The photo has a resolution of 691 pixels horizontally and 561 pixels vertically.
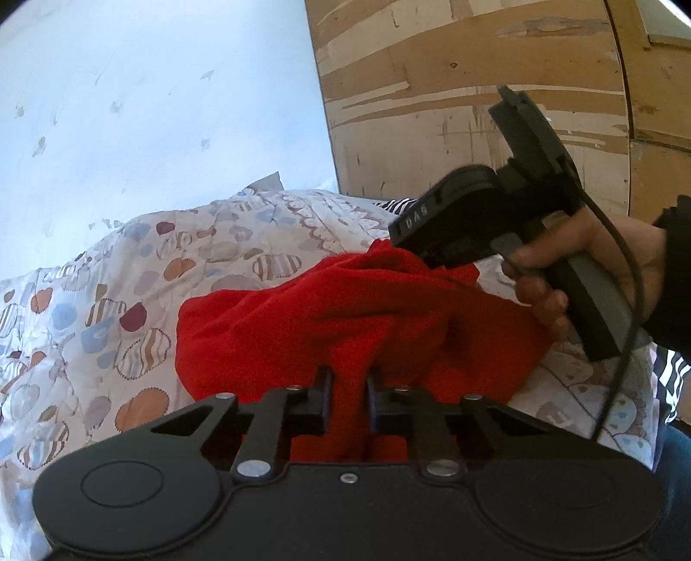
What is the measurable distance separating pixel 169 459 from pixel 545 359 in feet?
0.785

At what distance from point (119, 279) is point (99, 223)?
945 mm

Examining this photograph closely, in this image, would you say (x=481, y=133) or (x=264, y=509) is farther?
(x=481, y=133)

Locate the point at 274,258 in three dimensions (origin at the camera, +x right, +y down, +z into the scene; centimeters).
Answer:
(-12.3, -6.4, 51.7)

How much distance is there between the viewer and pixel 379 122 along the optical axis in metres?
1.133

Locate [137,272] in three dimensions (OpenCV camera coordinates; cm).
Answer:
(-38.2, -4.7, 49.4)

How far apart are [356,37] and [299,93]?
17.10 inches

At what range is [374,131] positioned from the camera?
46.46 inches

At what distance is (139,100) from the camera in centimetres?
97.6

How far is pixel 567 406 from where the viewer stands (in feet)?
0.537

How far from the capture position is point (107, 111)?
910mm

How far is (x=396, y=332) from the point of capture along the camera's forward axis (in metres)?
0.148

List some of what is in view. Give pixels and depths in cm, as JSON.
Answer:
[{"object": "patterned bedspread", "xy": [108, 302], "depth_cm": 43.7}, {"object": "red garment", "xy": [328, 319], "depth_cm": 14.7}]

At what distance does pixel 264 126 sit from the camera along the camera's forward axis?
1313 mm

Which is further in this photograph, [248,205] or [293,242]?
[248,205]

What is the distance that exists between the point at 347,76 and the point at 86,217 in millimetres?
1288

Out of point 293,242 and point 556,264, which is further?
point 293,242

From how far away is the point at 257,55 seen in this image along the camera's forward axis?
1156mm
